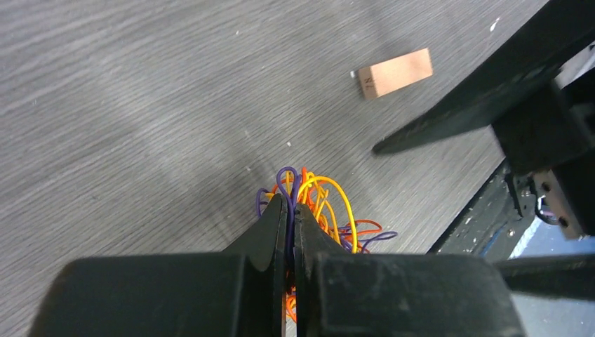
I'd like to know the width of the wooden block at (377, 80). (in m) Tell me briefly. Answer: The wooden block at (377, 80) has a width of 0.024 metres.
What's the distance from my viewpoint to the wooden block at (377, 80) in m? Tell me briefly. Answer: In camera coordinates, the wooden block at (377, 80) has a depth of 0.236 metres.
